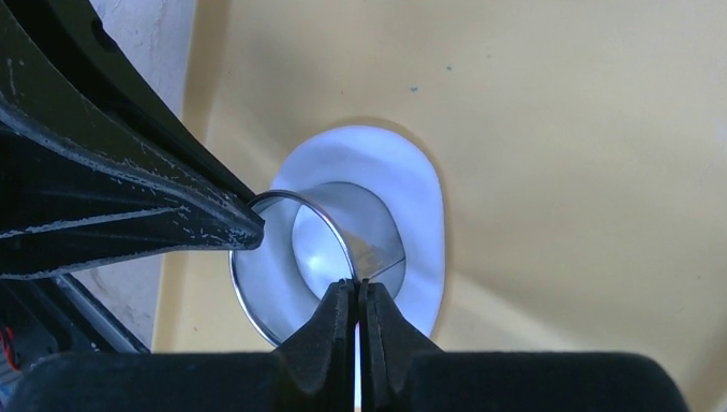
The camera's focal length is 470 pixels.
Q1. Estimate the camera's range to pixel (313,365). I need it in millimetres. Use a full sentence.
A1. The distance from the camera to pixel (313,365) is 78 millimetres.

Q2. Next: depth of pixel (410,155) minus depth of pixel (678,263). I need it in millimetres. Use a full sentence.
A2. The distance from the camera to pixel (410,155) exceeds that to pixel (678,263) by 33 millimetres.

Q3. What's the straight distance from pixel (638,344) over to pixel (313,365)? I need it in millimetres. Use a full sentence.
A3. Going straight from pixel (638,344) to pixel (313,365) covers 116 millimetres.

Q4. Of pixel (190,274) and pixel (402,283), which lies nearer to the camera? Use a full sentence.
A4. Looking at pixel (190,274) and pixel (402,283), the camera sits closer to pixel (402,283).

Q5. distance from pixel (402,283) to pixel (250,65)? I need it in millimetres. Use a full sentence.
A5. The distance separating pixel (402,283) and pixel (250,65) is roughly 111 millimetres.

Q6. Does pixel (638,344) fall at a range of less than 100 millimetres from the camera?
A6. Nope

